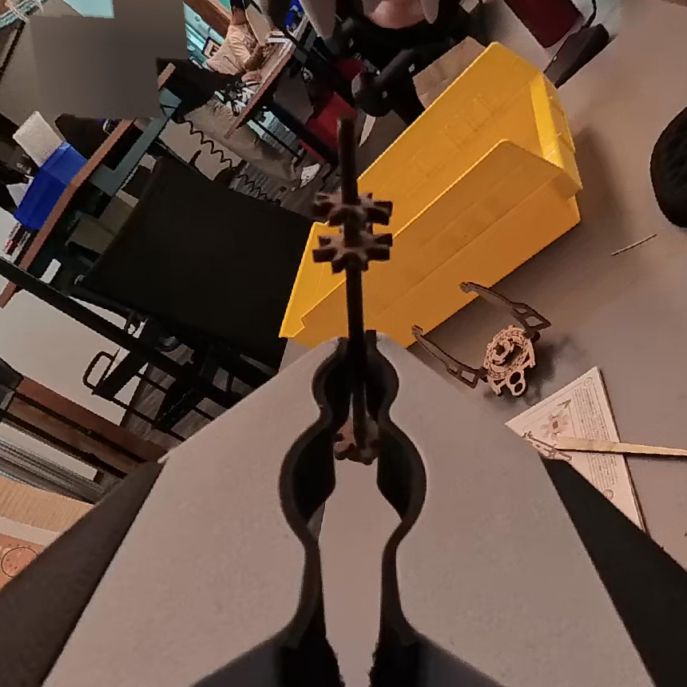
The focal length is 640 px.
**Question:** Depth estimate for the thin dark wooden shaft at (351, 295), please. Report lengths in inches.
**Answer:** approximately 4.8 in

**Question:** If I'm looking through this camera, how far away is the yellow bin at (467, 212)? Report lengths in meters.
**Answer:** approximately 0.522 m

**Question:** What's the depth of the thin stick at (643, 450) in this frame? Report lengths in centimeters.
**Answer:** approximately 33.5 cm

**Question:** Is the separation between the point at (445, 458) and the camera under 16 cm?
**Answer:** yep

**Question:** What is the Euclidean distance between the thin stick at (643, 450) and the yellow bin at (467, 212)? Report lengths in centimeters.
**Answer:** approximately 25.3 cm

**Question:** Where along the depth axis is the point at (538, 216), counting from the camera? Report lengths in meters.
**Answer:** approximately 0.521 m

